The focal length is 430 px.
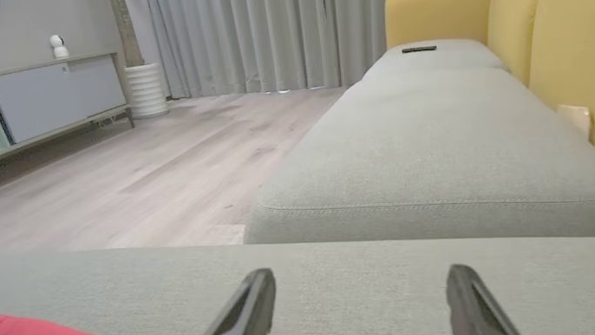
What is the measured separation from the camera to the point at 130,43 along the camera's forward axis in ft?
11.371

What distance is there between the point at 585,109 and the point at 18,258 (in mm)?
927

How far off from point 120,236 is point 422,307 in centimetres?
135.4

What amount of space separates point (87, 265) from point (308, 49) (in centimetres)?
355.6

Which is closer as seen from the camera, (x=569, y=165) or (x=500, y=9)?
(x=569, y=165)

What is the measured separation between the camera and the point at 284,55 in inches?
153.26

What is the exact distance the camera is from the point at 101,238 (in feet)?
4.799

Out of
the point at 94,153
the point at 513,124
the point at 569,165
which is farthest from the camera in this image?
the point at 94,153

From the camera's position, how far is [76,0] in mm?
3330

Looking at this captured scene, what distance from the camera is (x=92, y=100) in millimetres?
2876

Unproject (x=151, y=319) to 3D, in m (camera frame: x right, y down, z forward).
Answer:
(-0.108, 0.112, 0.316)

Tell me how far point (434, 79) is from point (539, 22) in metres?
0.386

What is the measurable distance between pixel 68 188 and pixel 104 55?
4.043 ft

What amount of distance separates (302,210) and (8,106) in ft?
7.399

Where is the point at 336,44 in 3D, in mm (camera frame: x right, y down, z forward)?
(332, -995, 3747)

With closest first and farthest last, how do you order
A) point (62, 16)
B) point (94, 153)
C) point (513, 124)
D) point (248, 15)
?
1. point (513, 124)
2. point (94, 153)
3. point (62, 16)
4. point (248, 15)

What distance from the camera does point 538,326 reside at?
0.236 metres

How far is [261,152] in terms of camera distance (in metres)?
2.169

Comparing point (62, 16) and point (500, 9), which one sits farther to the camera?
point (62, 16)

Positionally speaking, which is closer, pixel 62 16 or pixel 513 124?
pixel 513 124

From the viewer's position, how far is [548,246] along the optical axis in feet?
1.142

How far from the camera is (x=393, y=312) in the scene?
27.4 cm

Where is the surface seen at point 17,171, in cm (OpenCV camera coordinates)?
(-150.1, 3.6, 252.4)
